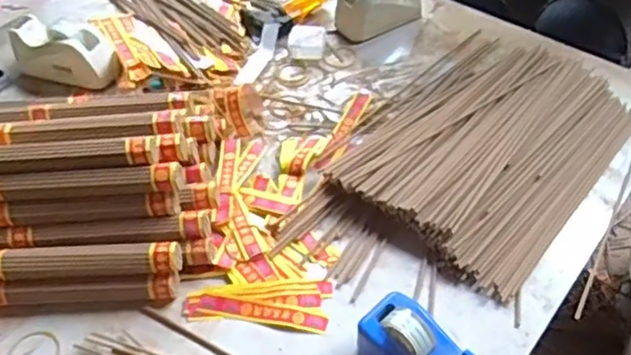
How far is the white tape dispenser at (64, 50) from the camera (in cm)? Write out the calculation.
Endpoints: (10, 47), (118, 60)
Real span ≈ 12.9 cm
Apparent span = √((118 − 10)² + (60 − 47)²) = 109 px
Focal length ≈ 610 px
Depth = focal length × real span ÷ apparent span = 610 × 12.9 ÷ 109 = 72.2 cm
